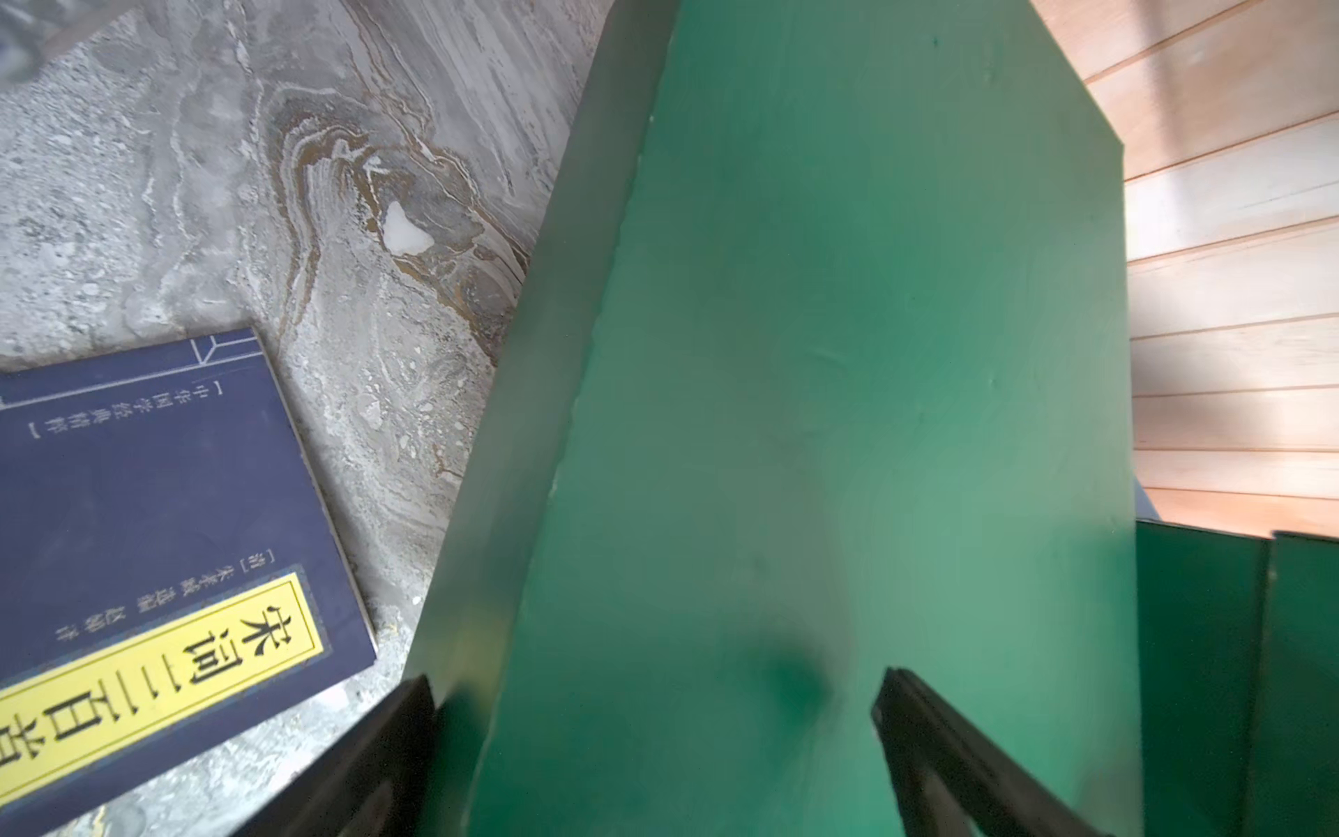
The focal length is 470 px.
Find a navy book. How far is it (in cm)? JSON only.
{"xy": [183, 614], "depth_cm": 16.3}
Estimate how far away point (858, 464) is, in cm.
10.4
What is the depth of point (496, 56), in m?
0.225
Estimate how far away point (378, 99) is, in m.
0.201
